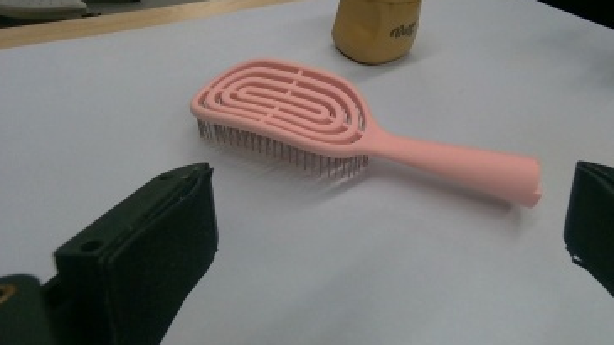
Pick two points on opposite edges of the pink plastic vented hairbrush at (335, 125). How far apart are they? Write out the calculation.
Actual size: about 21.4 cm
Edges: (206, 87), (538, 185)
Size in the image = sqrt((538 - 206)^2 + (185 - 87)^2) = 346 px
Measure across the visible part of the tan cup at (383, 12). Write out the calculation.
Actual size: about 7.4 cm
Edges: (340, 2), (417, 20)
Size in the image = sqrt((417 - 340)^2 + (20 - 2)^2) = 79 px
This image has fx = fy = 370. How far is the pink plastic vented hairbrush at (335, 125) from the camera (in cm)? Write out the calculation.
Distance = focal length * actual size / size in the image = 370 * 21.4 / 346 = 22.9 cm
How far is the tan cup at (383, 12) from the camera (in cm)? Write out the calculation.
Distance = focal length * actual size / size in the image = 370 * 7.4 / 79 = 34.7 cm
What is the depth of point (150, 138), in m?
0.238
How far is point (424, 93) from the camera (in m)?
0.326
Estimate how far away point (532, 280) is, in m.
0.193
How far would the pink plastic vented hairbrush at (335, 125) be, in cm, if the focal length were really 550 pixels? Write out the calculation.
Distance = focal length * actual size / size in the image = 550 * 21.4 / 346 = 34.0 cm
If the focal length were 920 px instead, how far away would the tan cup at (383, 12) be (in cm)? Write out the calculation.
Distance = focal length * actual size / size in the image = 920 * 7.4 / 79 = 86.2 cm
